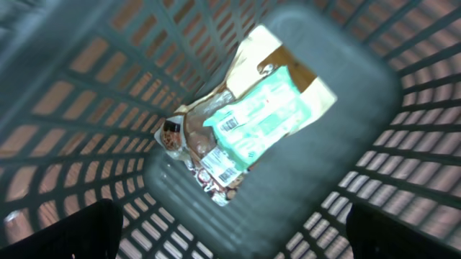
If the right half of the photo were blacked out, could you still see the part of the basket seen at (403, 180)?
no
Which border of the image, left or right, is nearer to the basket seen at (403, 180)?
right
